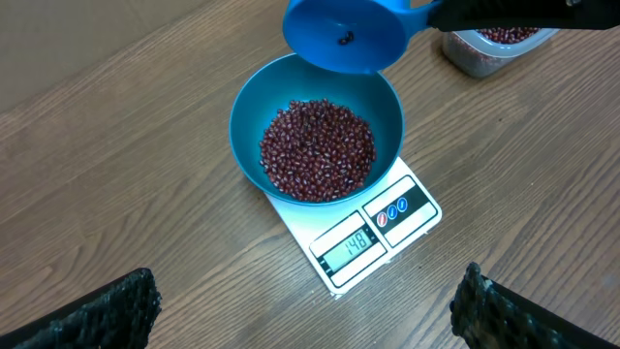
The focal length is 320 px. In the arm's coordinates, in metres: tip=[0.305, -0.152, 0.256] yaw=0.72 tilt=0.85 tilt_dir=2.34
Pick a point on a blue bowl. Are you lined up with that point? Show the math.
Blue bowl: at (289, 80)
Spot straight below the gripper: (321, 300)
Offset right in the picture: about -0.035 m
Offset up in the picture: about 0.226 m
Picture right, in the arm's axes = (cos(yaw), sin(yaw)) = (cos(0.72), sin(0.72)) = (0.752, 0.659)
Picture up, in the arm's axes = (-sin(yaw), cos(yaw)) = (-0.659, 0.752)
Move = offset right * picture right + offset up * picture up = -0.035 * (0.752, 0.659) + 0.226 * (-0.659, 0.752) = (-0.175, 0.147) m
New position = tip + move = (0.305, -0.152) + (-0.175, 0.147) = (0.130, -0.005) m
Distance to move = sqrt((-0.175)^2 + 0.147^2) = 0.229 m
Lined up (within 0.02 m)? 0.229 >= 0.02, so no
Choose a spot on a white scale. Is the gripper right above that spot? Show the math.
White scale: at (352, 233)
Spot straight below the gripper: (321, 300)
Offset right in the picture: about 0.034 m
Offset up in the picture: about 0.069 m
Picture right, in the arm's axes = (cos(yaw), sin(yaw)) = (cos(0.72), sin(0.72)) = (0.752, 0.659)
Picture up, in the arm's axes = (-sin(yaw), cos(yaw)) = (-0.659, 0.752)
Move = offset right * picture right + offset up * picture up = 0.034 * (0.752, 0.659) + 0.069 * (-0.659, 0.752) = (-0.020, 0.074) m
New position = tip + move = (0.305, -0.152) + (-0.020, 0.074) = (0.285, -0.078) m
Distance to move = sqrt((-0.020)^2 + 0.074^2) = 0.077 m
Lined up (within 0.02 m)? 0.077 >= 0.02, so no
